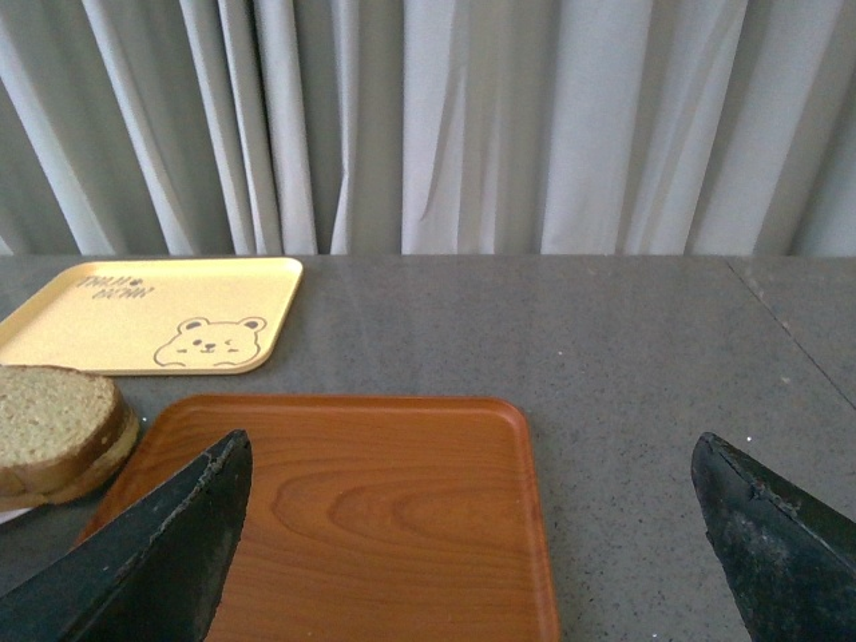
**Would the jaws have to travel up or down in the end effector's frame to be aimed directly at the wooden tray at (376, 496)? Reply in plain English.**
To aim directly at the wooden tray at (376, 496), the end effector must shift, in its own frame, down.

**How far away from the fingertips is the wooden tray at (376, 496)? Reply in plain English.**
Measured from the fingertips, the wooden tray at (376, 496) is 30.2 cm away.

